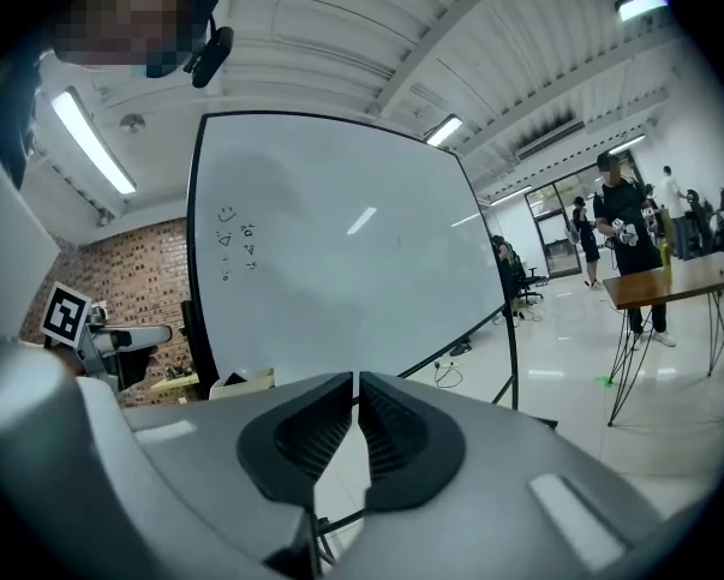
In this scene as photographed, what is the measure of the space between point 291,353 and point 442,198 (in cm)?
71.6

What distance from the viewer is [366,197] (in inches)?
18.90

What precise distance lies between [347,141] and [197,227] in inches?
19.57

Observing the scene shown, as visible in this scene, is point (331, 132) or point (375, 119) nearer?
point (331, 132)

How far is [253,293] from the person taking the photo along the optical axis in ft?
1.113

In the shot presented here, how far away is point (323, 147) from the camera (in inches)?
17.50

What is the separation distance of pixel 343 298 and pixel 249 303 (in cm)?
20.5

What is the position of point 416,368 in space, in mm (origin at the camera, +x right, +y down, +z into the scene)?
(151, 219, 477)

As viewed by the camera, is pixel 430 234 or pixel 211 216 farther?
pixel 430 234

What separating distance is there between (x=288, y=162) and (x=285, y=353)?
0.468 metres

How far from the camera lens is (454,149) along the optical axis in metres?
2.265

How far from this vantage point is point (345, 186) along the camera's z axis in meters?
0.456

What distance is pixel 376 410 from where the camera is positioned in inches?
3.32

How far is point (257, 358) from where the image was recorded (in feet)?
1.065

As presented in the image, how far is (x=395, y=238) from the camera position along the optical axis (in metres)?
0.501

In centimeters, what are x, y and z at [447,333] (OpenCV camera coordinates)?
(26.9, 13.8, 53.8)

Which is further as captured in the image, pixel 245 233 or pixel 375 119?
pixel 375 119

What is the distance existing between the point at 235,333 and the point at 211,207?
28.2cm

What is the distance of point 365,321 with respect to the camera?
0.432 metres

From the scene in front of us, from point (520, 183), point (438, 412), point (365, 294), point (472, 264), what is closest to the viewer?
point (438, 412)

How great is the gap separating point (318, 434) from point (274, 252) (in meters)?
0.369

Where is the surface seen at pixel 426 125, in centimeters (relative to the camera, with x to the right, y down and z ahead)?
(76.2, -192.7, 161.1)

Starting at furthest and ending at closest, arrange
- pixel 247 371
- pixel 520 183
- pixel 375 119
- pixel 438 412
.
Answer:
pixel 520 183 > pixel 375 119 > pixel 247 371 > pixel 438 412
